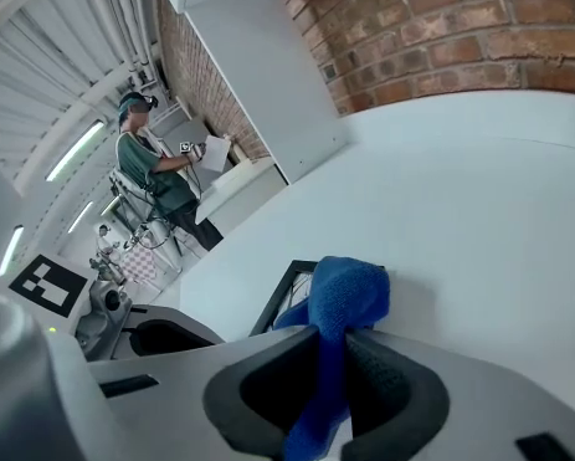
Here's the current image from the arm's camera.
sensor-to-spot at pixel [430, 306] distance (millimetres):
111
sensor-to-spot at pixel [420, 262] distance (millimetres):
141
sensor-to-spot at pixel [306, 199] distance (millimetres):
372
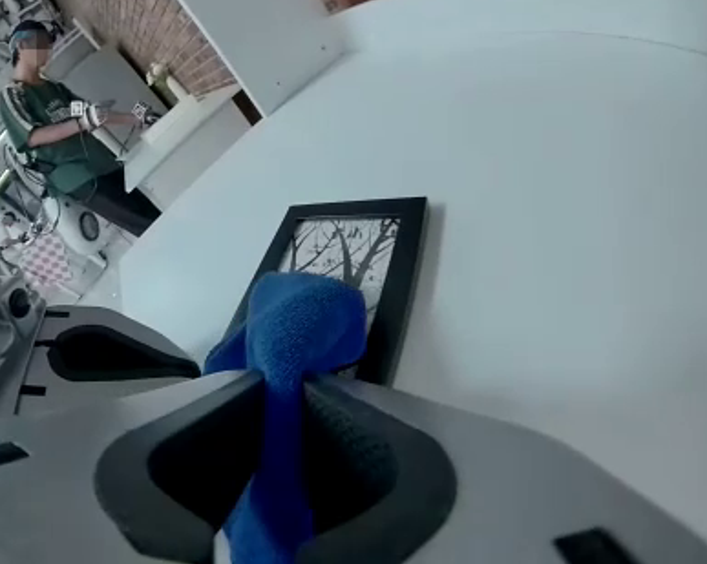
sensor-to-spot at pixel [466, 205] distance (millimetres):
179
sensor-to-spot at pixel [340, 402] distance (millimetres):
88
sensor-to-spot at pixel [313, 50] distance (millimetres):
409
